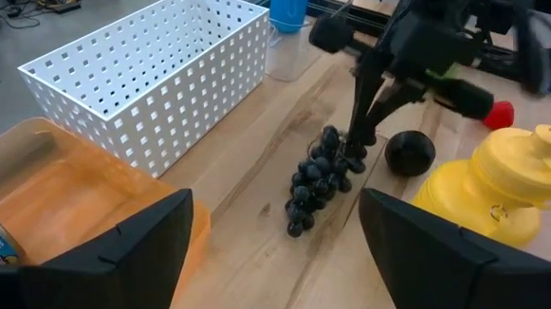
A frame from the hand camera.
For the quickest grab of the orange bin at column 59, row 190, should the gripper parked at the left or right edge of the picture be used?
left
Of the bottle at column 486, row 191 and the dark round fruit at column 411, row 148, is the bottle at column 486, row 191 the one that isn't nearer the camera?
no
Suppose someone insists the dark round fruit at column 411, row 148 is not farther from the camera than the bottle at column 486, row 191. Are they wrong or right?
wrong
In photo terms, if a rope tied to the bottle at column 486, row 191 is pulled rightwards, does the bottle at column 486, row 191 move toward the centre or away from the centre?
away from the centre
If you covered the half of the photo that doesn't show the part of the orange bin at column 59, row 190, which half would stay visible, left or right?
left
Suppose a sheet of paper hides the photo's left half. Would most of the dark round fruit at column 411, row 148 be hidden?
no
